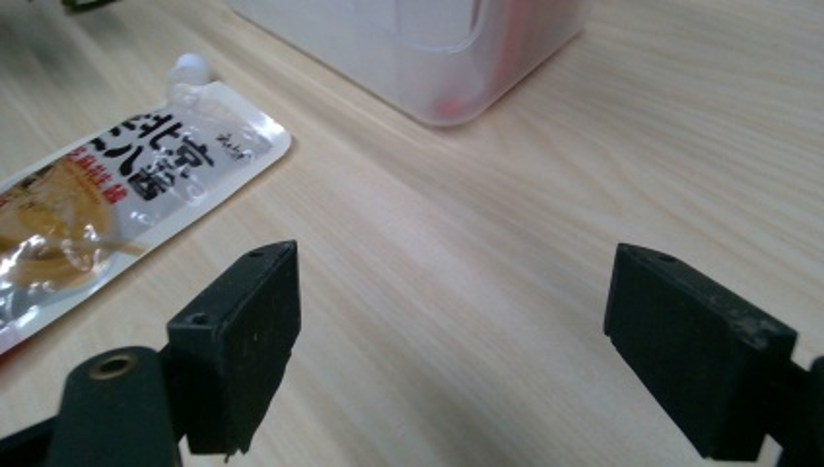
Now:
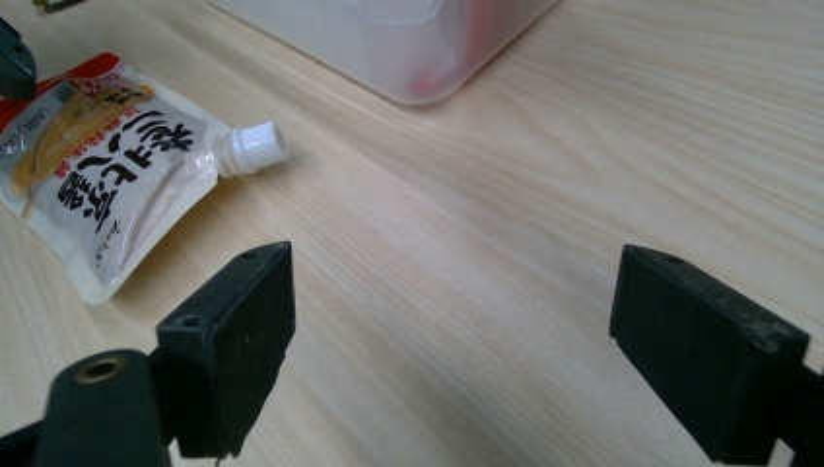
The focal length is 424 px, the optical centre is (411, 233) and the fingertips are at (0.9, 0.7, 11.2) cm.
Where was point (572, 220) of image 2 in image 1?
[591, 248]
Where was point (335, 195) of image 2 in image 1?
[360, 211]
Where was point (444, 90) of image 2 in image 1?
[469, 114]
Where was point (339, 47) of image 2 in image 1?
[369, 66]
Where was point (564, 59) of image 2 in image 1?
[585, 89]
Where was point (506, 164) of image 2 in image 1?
[528, 189]
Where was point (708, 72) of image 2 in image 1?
[723, 110]
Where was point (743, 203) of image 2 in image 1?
[756, 239]
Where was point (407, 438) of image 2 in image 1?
[410, 435]
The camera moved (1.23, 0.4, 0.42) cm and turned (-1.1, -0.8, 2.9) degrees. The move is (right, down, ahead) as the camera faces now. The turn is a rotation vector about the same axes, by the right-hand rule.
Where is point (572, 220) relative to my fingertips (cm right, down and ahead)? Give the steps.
Match in image 1: (591, 248)
Lens distortion: small
With the camera's turn undone = (591, 248) rotated by (1.1, 0.8, -2.9) degrees = (598, 231)
Disparity in x = 598 - 572 = 26 px
Pixels from centre = 598 - 411 = 187 px
Depth = (focal length * move right - pixels from centre * move ahead) / disparity = (424 * 1.23 - 187 * 0.42) / 26 = (521.52 - 78.54) / 26 = 442.98 / 26 = 17.0 cm
Right of the camera = (x - centre x) * depth / focal length = (572 - 411) * 17.0 / 424 = 6.5 cm
Down from the camera = (y - centre y) * depth / focal length = (220 - 233) * 17.0 / 424 = -0.5 cm
From the fingertips = (right, down, depth) - fingertips = (6.5, -0.5, 17.0) - (0.9, 0.7, 11.2) = (5.6, -1.2, 5.8) cm
If I closed now, would that point be between the fingertips? no
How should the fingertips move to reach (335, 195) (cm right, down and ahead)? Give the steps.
Match in image 1: (360, 211)
Lens distortion: small
With the camera's turn undone = (360, 211) rotated by (1.1, 0.8, -2.9) degrees = (365, 205)
Disparity in x = 365 - 335 = 30 px
Pixels from centre = 365 - 411 = -46 px
Depth = (focal length * move right - pixels from centre * move ahead) / disparity = (424 * 1.23 - (-46) * 0.42) / 30 = (521.52 - (-19.32)) / 30 = 540.84 / 30 = 18.0 cm
Right of the camera = (x - centre x) * depth / focal length = (335 - 411) * 18.0 / 424 = -3.2 cm
Down from the camera = (y - centre y) * depth / focal length = (195 - 233) * 18.0 / 424 = -1.6 cm
From the fingertips = (right, down, depth) - fingertips = (-3.2, -1.6, 18.0) - (0.9, 0.7, 11.2) = (-4.1, -2.3, 6.8) cm
If I closed now, would that point be between the fingertips? no
